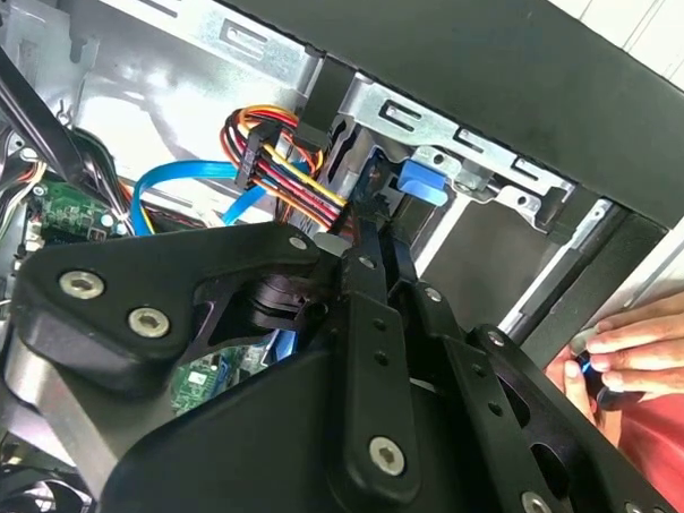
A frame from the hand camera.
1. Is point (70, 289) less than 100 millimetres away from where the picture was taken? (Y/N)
Y
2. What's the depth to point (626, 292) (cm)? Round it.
I'd say 40 centimetres.
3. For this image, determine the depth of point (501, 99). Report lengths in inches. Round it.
Roughly 5 inches from the viewpoint.
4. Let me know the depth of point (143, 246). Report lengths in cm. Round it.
8 centimetres from the camera.
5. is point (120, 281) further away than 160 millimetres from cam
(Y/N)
N
